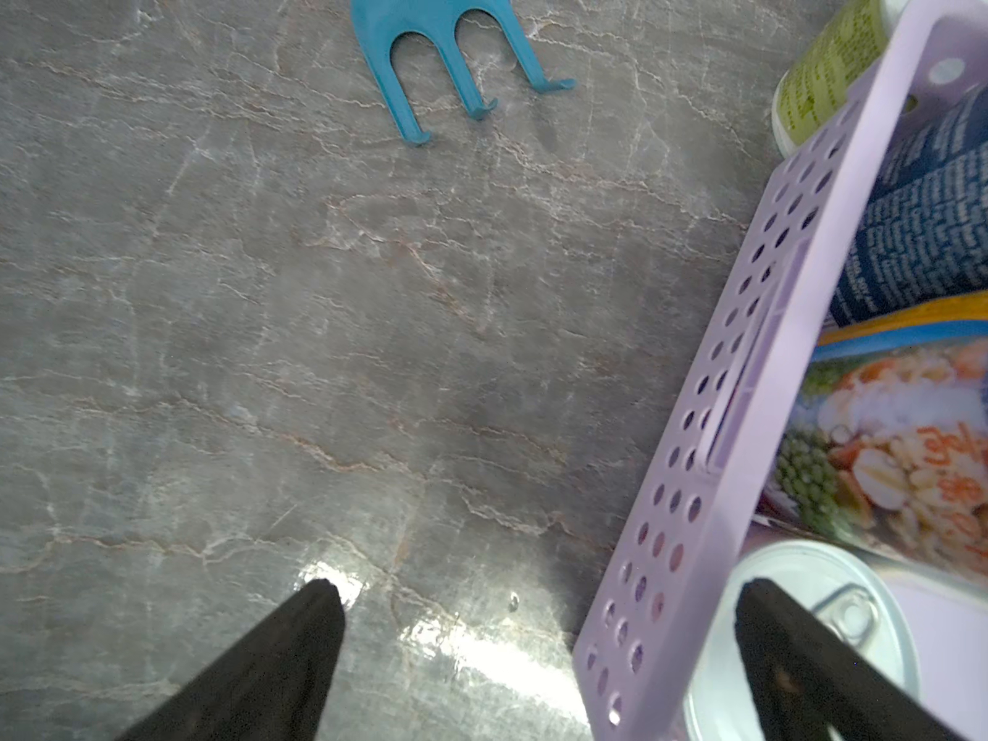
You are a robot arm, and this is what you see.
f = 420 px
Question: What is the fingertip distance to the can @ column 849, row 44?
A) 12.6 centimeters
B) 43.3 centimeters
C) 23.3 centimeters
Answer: C)

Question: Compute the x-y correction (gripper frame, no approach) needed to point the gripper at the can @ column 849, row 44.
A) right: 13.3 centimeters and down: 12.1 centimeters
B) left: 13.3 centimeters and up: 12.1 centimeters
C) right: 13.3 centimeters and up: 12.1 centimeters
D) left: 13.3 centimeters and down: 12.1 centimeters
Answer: C)

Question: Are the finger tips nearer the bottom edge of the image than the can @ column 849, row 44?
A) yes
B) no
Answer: A)

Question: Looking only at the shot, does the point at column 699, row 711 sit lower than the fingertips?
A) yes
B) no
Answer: A)

